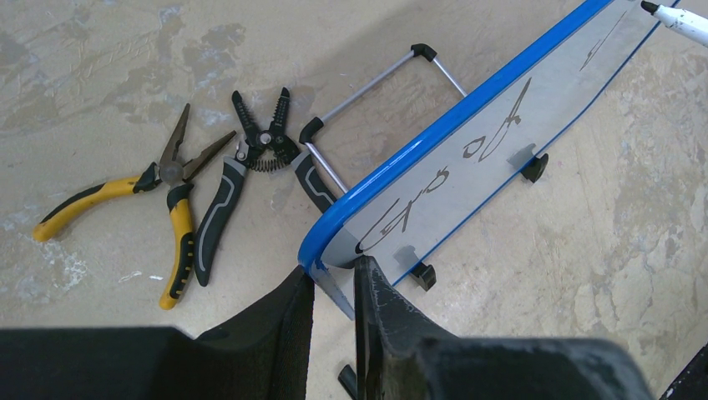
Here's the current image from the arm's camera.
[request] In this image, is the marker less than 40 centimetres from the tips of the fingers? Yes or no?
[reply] yes
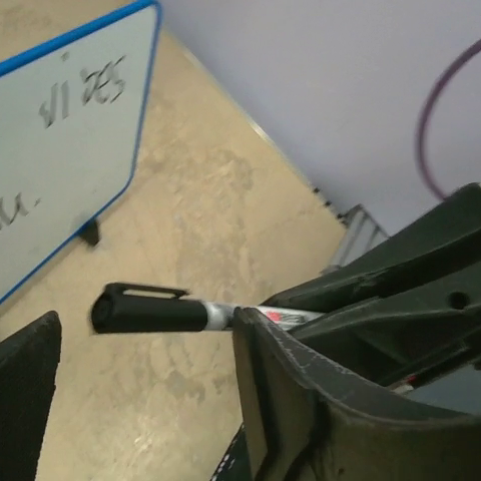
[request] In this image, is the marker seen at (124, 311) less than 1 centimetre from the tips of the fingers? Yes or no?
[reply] no
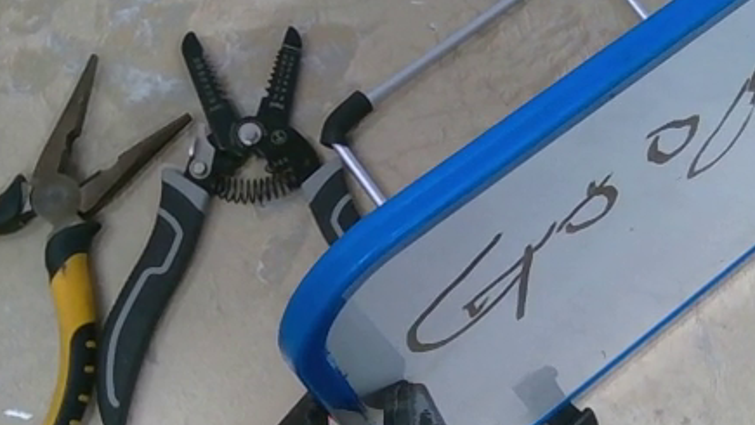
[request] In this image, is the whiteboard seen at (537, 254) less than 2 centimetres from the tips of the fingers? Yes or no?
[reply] no
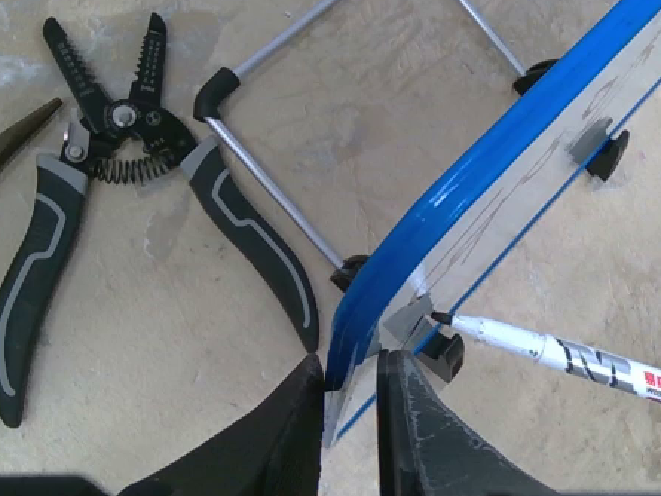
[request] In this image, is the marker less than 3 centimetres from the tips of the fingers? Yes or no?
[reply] no
